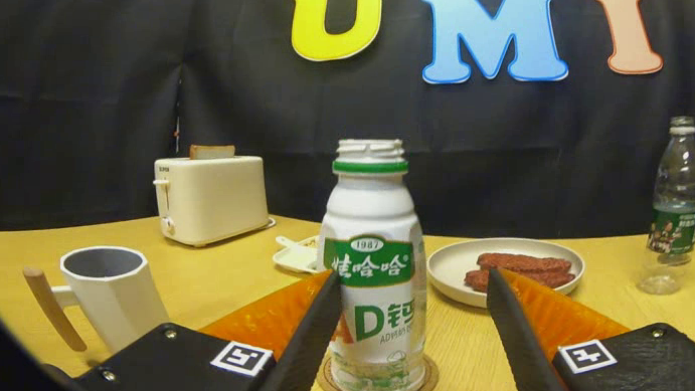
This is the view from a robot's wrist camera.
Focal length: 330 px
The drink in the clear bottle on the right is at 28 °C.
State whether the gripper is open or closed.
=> The gripper is open, with a wide gap between its two fingers.
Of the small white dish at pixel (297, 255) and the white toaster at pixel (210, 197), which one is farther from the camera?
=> The white toaster
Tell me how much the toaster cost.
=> I can't tell what the toaster cost, because the photo doesn't show its price.
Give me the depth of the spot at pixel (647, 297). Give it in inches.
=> 9.6 inches
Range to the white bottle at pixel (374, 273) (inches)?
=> 6.0 inches
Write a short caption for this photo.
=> A robot gripper reaches toward a white bottle on a table with a toaster, a mug and a plate of food.
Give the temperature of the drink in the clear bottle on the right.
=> The drink in the clear bottle is at 28 °C.
